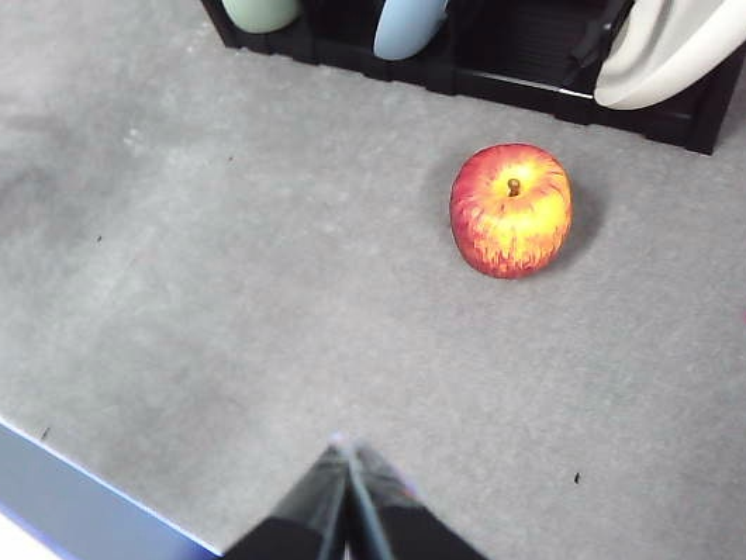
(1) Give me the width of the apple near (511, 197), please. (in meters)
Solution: 0.066
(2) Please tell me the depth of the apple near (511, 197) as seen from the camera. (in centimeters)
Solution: 35.4
